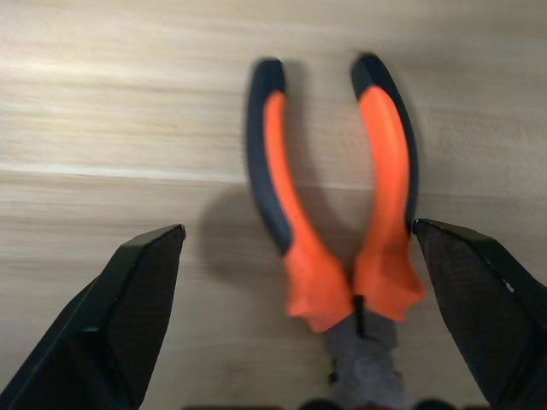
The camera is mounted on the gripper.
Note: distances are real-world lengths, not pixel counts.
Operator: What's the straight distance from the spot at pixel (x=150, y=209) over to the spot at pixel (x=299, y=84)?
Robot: 7.2 cm
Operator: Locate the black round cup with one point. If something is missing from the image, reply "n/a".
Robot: n/a
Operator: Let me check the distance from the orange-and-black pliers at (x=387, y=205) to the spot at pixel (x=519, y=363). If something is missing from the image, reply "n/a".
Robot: 5.4 cm
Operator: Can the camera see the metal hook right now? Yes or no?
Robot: no
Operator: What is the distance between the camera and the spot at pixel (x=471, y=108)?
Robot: 13.0 cm
